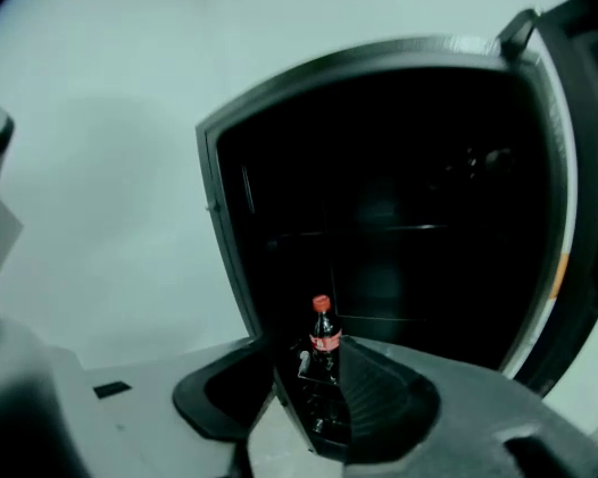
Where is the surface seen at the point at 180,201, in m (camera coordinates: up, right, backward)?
(0.114, -0.344, -0.445)

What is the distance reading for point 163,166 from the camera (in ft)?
1.328

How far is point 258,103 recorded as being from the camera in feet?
0.509

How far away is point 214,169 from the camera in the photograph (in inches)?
7.67

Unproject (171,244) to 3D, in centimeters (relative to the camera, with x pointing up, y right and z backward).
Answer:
(-1.0, -35.1, -41.2)

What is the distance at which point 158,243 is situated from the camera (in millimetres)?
384

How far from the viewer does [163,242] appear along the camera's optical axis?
0.395m

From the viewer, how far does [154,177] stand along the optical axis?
0.384 m

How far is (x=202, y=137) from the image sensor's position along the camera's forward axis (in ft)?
0.620

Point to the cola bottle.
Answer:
(323,335)

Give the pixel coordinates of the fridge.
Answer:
[396,194]

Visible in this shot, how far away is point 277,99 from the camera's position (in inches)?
5.80
